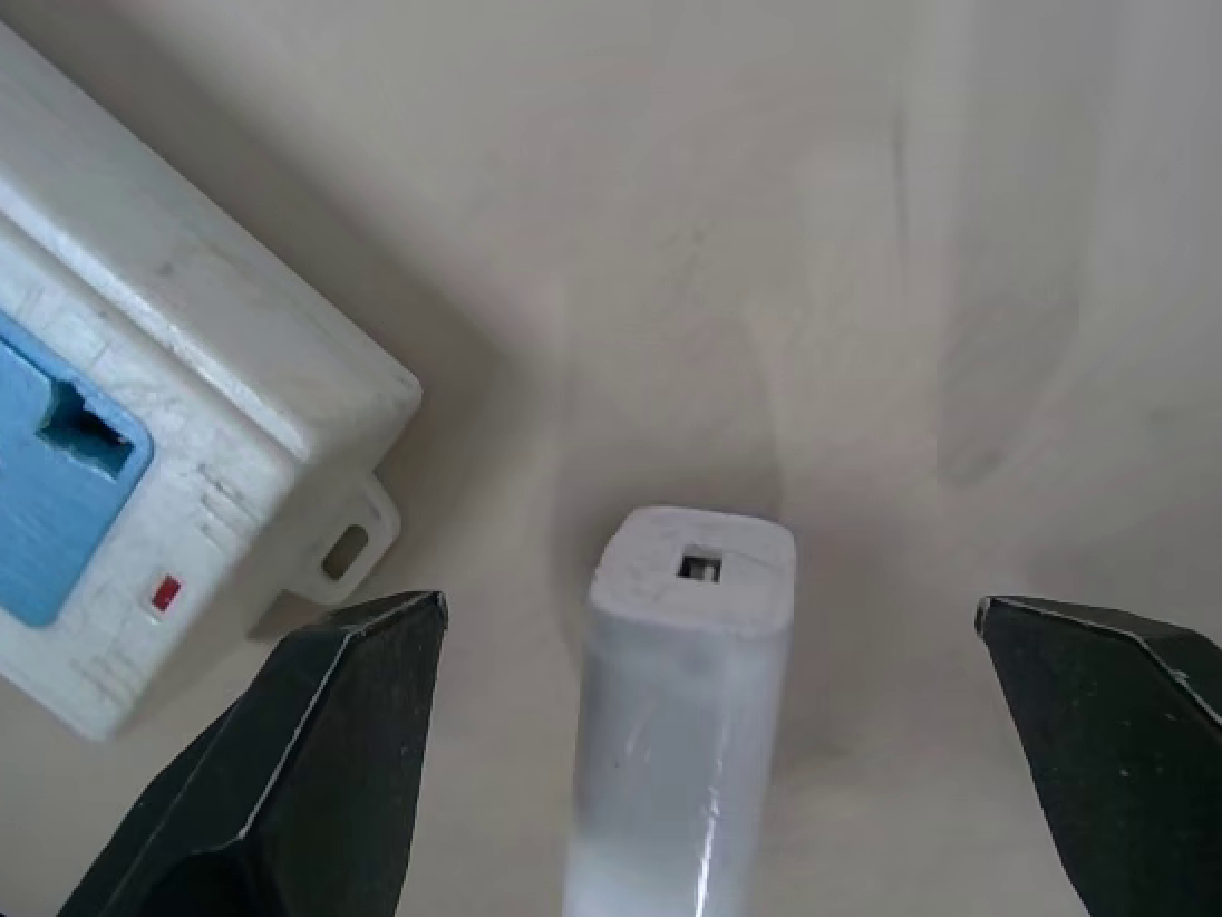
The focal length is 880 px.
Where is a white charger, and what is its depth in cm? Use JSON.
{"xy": [679, 739], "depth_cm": 9.3}
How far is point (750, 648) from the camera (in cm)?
9.1
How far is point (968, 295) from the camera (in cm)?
10.4
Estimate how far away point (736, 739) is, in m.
0.09
